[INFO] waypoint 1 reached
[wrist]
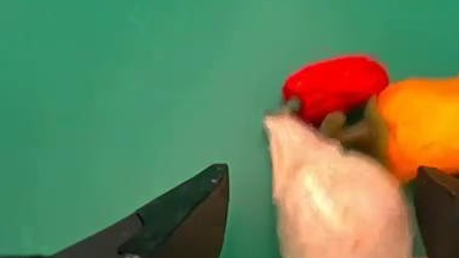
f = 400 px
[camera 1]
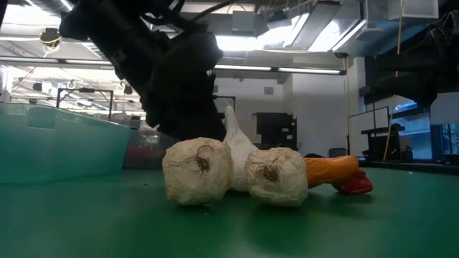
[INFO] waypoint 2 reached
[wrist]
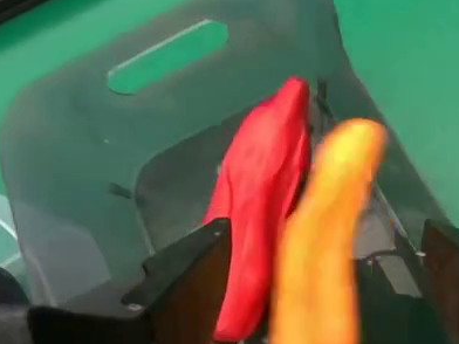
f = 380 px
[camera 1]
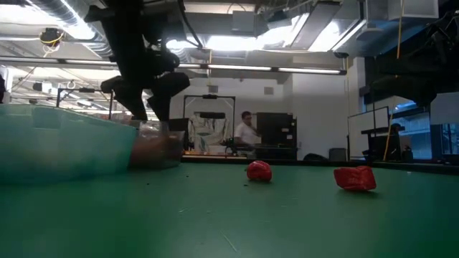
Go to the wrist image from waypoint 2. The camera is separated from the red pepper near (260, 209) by 14.6 cm.
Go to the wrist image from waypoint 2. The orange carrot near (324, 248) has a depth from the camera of 13.1 cm.
